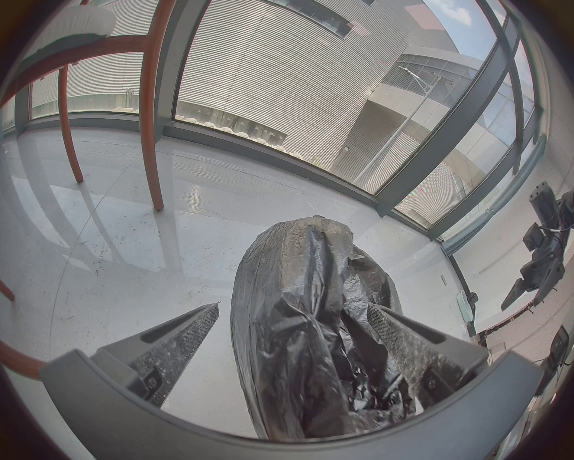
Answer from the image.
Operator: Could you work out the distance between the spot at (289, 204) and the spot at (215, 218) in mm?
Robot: The distance is about 326 mm.
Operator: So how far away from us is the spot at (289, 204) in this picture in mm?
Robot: The spot at (289, 204) sits about 676 mm away.
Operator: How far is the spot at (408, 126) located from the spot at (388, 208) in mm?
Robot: Roughly 562 mm in a straight line.
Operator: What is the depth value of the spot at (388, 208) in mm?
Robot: 1008 mm.
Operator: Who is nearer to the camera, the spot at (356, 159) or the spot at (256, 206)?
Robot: That would be the spot at (256, 206).
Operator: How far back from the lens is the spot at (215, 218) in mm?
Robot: Close to 454 mm.
